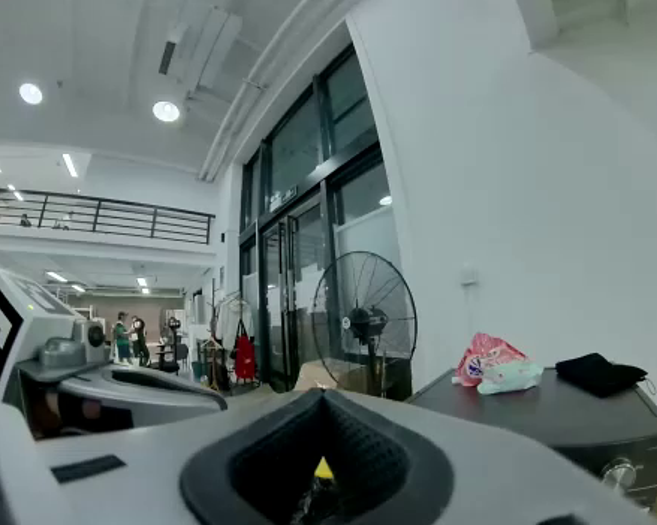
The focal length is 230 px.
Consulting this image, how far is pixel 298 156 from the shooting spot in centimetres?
321.0

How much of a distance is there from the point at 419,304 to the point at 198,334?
4.437 meters

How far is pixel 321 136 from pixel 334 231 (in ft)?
4.325

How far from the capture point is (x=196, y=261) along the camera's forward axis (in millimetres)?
4598

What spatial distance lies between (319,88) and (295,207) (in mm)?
1883

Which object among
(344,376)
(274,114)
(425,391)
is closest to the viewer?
(425,391)

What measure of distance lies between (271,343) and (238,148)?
12.829 ft

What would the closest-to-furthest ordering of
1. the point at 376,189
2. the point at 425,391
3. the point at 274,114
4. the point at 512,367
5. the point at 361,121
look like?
1. the point at 512,367
2. the point at 425,391
3. the point at 376,189
4. the point at 361,121
5. the point at 274,114

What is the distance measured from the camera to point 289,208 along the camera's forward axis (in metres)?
3.020

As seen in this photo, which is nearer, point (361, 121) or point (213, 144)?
point (361, 121)

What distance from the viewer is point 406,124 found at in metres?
1.418

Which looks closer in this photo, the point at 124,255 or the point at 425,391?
the point at 425,391

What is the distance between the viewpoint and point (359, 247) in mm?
2108

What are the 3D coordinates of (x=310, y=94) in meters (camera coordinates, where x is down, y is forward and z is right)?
(-2.740, 3.250, -0.275)

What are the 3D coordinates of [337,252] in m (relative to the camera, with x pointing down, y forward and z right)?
(-0.110, 2.335, 0.093)

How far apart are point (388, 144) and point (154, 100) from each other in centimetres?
451.0

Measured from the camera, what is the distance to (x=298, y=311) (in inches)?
107.51

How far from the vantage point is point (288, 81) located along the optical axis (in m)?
3.058

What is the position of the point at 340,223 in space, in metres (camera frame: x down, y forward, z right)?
(-0.418, 2.405, 0.128)

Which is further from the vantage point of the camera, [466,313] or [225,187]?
[225,187]

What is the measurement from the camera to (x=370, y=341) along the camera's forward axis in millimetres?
1189

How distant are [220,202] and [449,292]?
5.041 metres

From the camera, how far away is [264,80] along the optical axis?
10.439 feet
